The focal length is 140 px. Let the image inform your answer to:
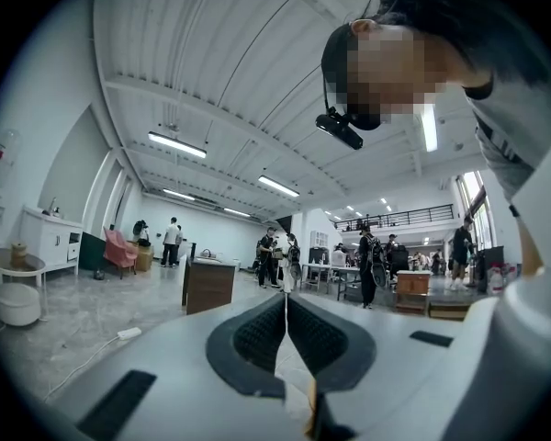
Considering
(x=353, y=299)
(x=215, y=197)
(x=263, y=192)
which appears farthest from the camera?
(x=215, y=197)

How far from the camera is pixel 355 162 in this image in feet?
7.988

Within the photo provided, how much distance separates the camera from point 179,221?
4.957 metres

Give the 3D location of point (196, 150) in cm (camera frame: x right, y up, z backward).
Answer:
(-145.3, 129.3, -221.7)

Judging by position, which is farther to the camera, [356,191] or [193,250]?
[356,191]

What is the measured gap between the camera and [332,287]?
3.386 m

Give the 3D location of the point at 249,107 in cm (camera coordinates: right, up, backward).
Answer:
(-40.4, 166.5, -168.8)

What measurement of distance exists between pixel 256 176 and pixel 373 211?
537.1 cm

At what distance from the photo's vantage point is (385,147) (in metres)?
1.845

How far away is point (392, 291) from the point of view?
2.100m

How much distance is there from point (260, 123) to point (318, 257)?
3.711 meters

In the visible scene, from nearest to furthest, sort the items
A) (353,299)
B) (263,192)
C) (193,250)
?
1. (193,250)
2. (353,299)
3. (263,192)

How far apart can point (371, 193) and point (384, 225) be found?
12.696ft

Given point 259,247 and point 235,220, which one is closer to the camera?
point 259,247

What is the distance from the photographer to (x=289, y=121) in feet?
6.131

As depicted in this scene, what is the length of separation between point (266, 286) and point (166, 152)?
14.509 feet

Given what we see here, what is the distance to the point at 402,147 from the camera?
1706 mm

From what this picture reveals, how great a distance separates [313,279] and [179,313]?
11.709ft

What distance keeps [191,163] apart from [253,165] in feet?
5.406

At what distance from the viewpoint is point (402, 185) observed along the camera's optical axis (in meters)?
2.309

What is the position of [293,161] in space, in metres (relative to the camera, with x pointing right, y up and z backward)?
(0.329, 1.124, -2.472)

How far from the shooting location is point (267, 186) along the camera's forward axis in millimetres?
4024

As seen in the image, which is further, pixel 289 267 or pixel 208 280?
pixel 289 267
